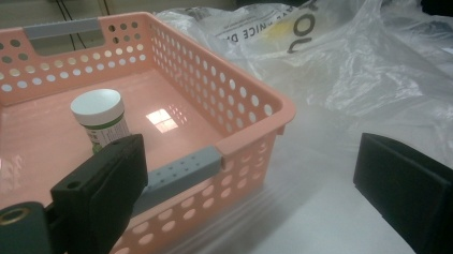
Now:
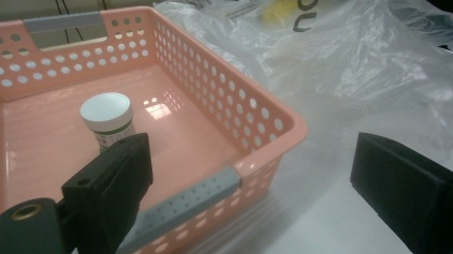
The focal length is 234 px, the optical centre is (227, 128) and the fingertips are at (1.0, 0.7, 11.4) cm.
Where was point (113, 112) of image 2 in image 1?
[104, 105]
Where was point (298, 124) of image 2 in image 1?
[287, 106]
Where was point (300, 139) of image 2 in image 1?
[288, 120]
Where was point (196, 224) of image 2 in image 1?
[184, 214]
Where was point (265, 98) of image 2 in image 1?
[254, 84]
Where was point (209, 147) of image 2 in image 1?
[204, 143]
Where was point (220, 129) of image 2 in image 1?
[215, 125]
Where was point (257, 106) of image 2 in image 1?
[247, 94]
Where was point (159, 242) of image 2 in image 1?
[143, 231]
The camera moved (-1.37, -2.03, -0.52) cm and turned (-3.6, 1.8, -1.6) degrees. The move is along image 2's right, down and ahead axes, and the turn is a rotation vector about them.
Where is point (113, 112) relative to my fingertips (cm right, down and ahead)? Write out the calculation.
Match in image 1: (104, 105)
Lens distortion: small
With the camera's turn undone = (104, 105) rotated by (3.6, -1.8, 1.6) degrees = (94, 86)
Disparity in y = 86 - 112 = -26 px
Pixels from centre = 86 - 128 = -42 px
Depth = (focal length · move down - pixels from centre · move ahead) / disparity = (234 · (-2.03) - (-42) · (-0.52)) / (-26) = (-475.02 - 21.84) / (-26) = -496.86 / (-26) = 19.1 cm
Right of the camera = (x - centre x) · depth / focal length = (113 - 227) · 19.1 / 234 = -9.3 cm
Down from the camera = (y - centre y) · depth / focal length = (112 - 128) · 19.1 / 234 = -1.3 cm
Offset = (right, down, depth) - fingertips = (-9.3, -1.3, 19.1) - (1.0, 0.7, 11.4) = (-10.3, -2.0, 7.7) cm
Between the fingers? no
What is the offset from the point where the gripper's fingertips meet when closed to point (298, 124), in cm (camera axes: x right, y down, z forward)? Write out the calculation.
Match in image 1: (287, 106)
Lens distortion: small
With the camera's turn undone = (287, 106) rotated by (3.6, -1.8, 1.6) degrees = (280, 93)
Disparity in y = 93 - 124 = -31 px
Pixels from centre = 93 - 128 = -35 px
Depth = (focal length · move down - pixels from centre · move ahead) / disparity = (234 · (-2.03) - (-35) · (-0.52)) / (-31) = (-475.02 - 18.2) / (-31) = -493.22 / (-31) = 15.9 cm
Right of the camera = (x - centre x) · depth / focal length = (298 - 227) · 15.9 / 234 = 4.8 cm
Down from the camera = (y - centre y) · depth / focal length = (124 - 128) · 15.9 / 234 = -0.3 cm
Offset = (right, down, depth) - fingertips = (4.8, -0.3, 15.9) - (1.0, 0.7, 11.4) = (3.8, -1.0, 4.5) cm
Between the fingers? no
